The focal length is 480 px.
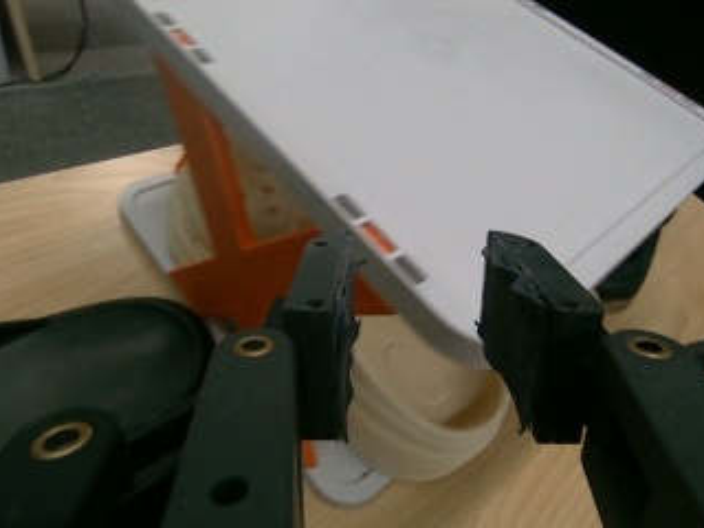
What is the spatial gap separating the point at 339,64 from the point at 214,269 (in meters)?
0.110

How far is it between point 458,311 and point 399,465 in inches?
5.60

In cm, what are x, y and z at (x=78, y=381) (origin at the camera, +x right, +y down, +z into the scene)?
(-12.9, 5.6, 23.0)

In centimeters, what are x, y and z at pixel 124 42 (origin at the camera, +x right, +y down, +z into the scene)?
(-73.9, -71.9, 157.4)

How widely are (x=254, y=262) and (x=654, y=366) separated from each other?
0.508 feet

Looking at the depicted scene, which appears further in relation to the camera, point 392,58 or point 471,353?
point 392,58

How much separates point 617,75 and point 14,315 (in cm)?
36.3

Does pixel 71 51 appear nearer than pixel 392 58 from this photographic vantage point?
No

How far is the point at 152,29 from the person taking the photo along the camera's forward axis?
0.180m

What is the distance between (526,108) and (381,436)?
0.166 metres

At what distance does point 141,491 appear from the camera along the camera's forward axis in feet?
0.196

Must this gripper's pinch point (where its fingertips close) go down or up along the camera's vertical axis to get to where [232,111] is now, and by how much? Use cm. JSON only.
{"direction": "up", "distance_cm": 5.8}

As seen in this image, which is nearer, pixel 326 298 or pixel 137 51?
pixel 326 298

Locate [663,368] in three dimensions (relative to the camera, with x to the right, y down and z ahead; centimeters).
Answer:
(4.2, 1.4, 6.2)

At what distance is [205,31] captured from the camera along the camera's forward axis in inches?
7.18

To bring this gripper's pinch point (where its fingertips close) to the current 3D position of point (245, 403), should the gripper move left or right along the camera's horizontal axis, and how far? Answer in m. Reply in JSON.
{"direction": "left", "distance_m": 0.027}

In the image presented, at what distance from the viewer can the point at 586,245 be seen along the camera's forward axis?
15.7 cm

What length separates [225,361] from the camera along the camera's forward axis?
67 mm

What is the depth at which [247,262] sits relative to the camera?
0.653 ft

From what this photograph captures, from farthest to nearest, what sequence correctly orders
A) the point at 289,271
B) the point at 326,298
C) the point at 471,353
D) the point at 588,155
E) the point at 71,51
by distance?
the point at 71,51 → the point at 588,155 → the point at 289,271 → the point at 471,353 → the point at 326,298

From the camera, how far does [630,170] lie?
0.195m

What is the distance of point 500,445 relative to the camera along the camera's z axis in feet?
0.952

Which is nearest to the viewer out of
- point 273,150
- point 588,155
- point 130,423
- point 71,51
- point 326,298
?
point 326,298

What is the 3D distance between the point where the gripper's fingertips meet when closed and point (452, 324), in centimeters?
1.6

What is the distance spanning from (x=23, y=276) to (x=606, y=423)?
1.050ft

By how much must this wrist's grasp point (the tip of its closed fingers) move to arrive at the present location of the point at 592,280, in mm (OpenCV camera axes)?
(60, -2, 32)

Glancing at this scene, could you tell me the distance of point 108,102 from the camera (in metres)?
1.372
